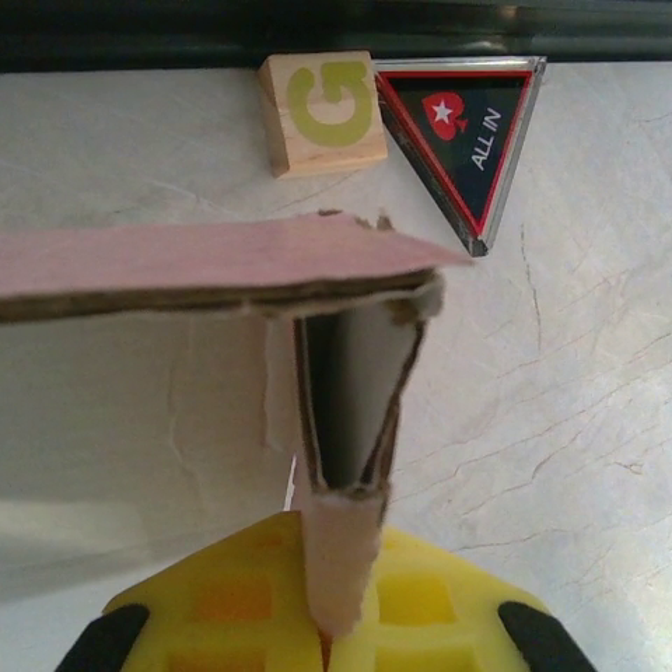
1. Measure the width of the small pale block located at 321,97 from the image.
1.2 in
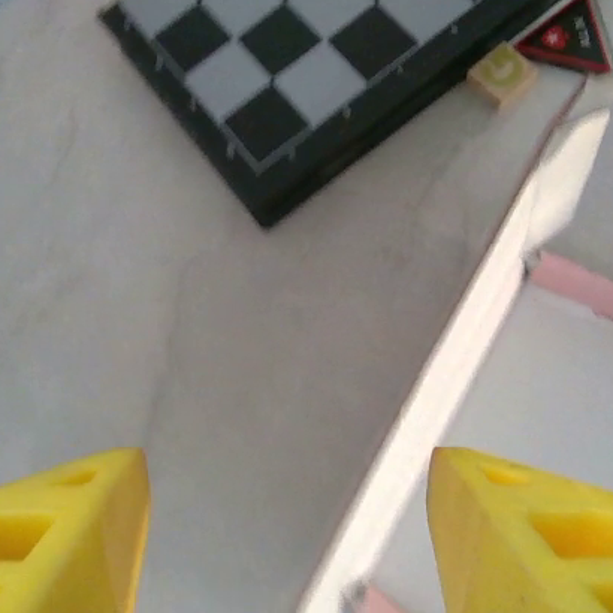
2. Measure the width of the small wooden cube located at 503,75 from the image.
1.3 in
